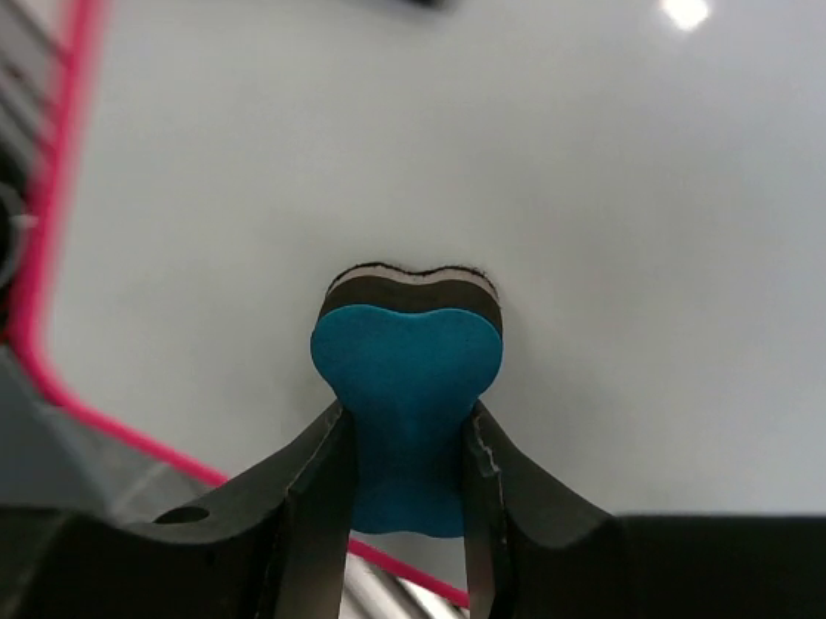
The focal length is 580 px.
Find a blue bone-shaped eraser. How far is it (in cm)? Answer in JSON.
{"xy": [405, 392], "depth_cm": 12.1}
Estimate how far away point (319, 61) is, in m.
0.119
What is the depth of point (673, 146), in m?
0.123
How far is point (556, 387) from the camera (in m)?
0.148
